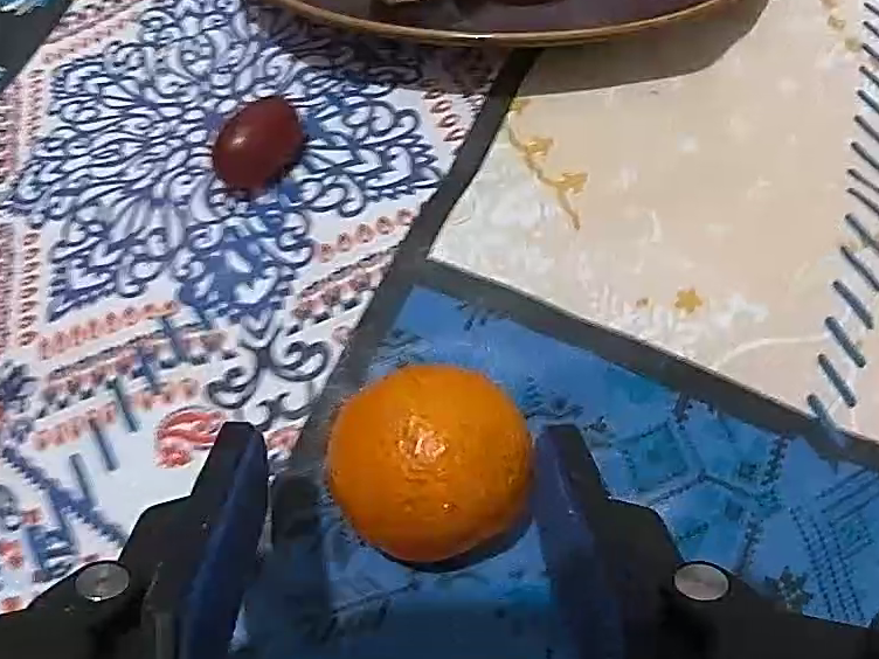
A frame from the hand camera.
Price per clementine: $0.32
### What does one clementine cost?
$0.32

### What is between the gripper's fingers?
It is an orange citrus fruit.

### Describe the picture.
A gripper's dark fingers are on either side of an orange citrus fruit on a patterned patchwork cloth, with a small dark red fruit and part of a plate beyond it.

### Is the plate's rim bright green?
No, it's tan or golden.

### Is it the brown plate seen at (648, 11) or the mandarin seen at (430, 464) that's closer to the camera?
The mandarin.

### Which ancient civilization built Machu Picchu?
Machu Picchu was built by the Inca in the 15th century.

### Give your best guess for how wide the small dark red fruit seen at (258, 139) is.
2.7 cm.

